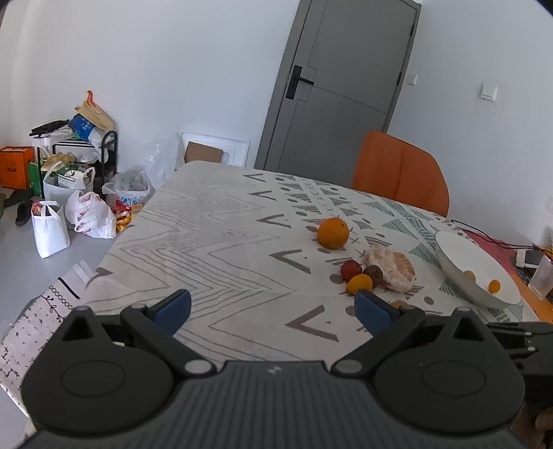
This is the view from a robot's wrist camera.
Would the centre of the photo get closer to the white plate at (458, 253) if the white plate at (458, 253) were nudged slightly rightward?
no

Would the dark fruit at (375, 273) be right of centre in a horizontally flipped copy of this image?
no

